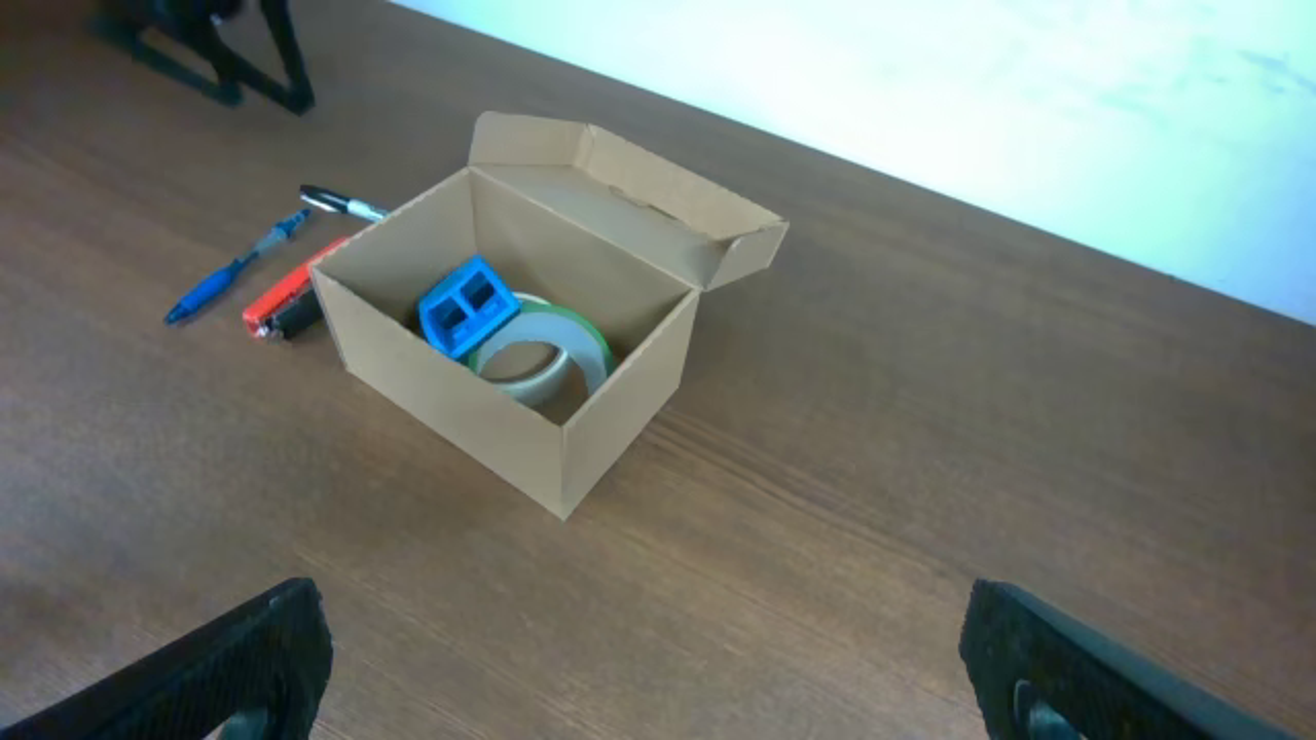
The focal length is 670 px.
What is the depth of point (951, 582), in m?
0.417
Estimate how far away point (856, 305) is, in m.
0.567
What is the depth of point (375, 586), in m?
0.377
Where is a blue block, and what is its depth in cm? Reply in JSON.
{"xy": [467, 305], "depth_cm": 39.9}
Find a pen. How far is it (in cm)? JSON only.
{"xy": [212, 286], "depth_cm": 49.1}
